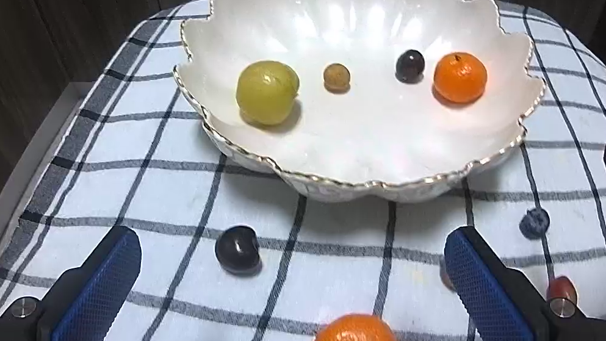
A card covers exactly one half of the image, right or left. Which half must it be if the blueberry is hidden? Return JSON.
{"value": "right"}
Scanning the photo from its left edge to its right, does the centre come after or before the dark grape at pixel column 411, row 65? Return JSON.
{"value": "before"}
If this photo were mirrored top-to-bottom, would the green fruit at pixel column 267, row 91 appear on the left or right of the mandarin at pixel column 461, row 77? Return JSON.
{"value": "left"}
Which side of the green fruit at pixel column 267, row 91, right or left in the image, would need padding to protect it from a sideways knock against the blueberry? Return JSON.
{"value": "right"}
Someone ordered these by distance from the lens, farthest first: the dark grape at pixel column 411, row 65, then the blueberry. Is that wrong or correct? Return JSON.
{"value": "correct"}
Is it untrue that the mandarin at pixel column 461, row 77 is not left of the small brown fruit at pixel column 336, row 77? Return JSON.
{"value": "no"}
